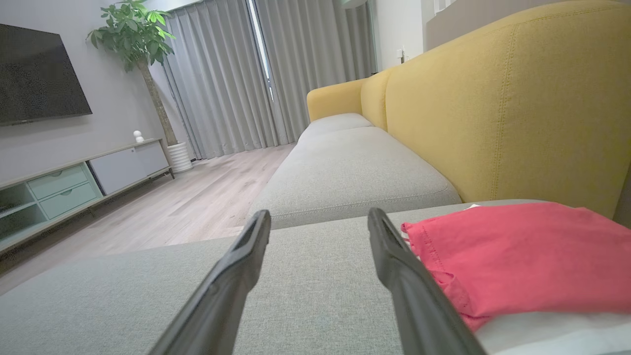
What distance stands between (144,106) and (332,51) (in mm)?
2504

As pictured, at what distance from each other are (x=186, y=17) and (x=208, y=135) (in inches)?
61.86

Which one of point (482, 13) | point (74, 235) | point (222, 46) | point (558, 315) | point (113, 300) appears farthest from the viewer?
point (222, 46)

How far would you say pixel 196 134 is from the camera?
3754 millimetres

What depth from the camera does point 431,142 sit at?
76.2 centimetres

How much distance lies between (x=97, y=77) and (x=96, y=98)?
0.248m

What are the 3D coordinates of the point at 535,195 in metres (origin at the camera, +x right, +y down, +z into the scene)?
(0.453, -0.004, 0.487)

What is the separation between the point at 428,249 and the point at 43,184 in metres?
2.401

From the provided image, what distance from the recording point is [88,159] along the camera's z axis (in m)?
1.904

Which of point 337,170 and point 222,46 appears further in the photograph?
point 222,46

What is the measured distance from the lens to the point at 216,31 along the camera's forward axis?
10.539 ft

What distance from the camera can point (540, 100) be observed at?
1.386 feet

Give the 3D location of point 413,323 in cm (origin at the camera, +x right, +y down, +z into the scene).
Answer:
(2.6, 3.4, 6.4)

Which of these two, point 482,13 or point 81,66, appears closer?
point 482,13

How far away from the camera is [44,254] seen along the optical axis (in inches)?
60.29

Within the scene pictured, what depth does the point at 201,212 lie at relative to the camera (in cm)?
168.2

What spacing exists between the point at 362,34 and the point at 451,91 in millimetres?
3133

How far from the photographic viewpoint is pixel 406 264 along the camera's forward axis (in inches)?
3.03

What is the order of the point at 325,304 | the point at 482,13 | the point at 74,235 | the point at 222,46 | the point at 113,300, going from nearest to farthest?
the point at 325,304
the point at 113,300
the point at 482,13
the point at 74,235
the point at 222,46

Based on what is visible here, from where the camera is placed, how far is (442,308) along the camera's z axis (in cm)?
6.2

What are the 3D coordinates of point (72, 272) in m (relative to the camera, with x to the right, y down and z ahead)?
(-0.468, 0.146, 0.448)

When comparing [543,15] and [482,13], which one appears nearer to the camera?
[543,15]

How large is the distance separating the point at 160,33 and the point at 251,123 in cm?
146.8
